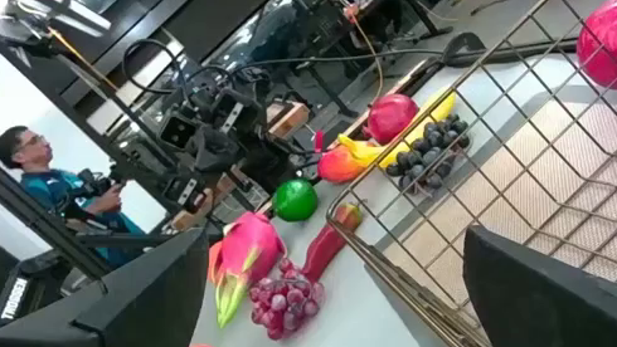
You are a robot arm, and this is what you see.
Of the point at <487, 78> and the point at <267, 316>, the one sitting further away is the point at <487, 78>.
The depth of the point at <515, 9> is 3.32 m.
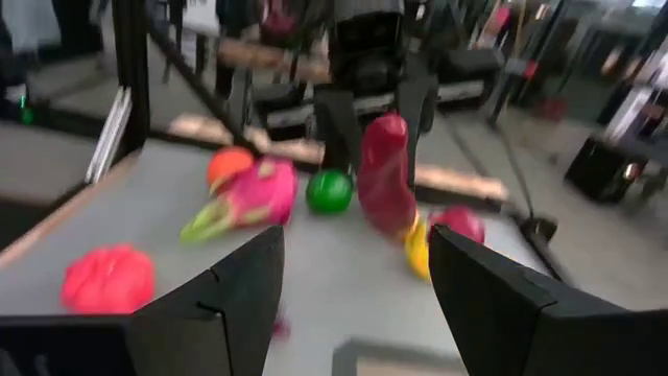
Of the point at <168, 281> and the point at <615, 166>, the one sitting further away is the point at <615, 166>.
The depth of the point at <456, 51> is 0.25 m.
